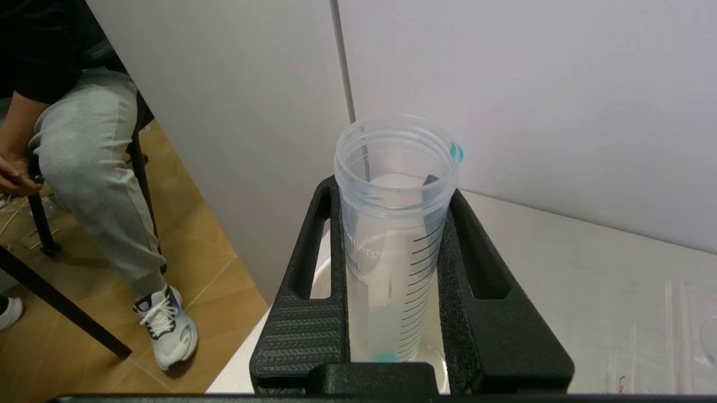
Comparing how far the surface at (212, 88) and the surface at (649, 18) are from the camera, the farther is the surface at (212, 88).
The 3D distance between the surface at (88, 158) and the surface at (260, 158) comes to fifty-three centimetres.
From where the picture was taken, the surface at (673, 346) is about twenty centimetres away.
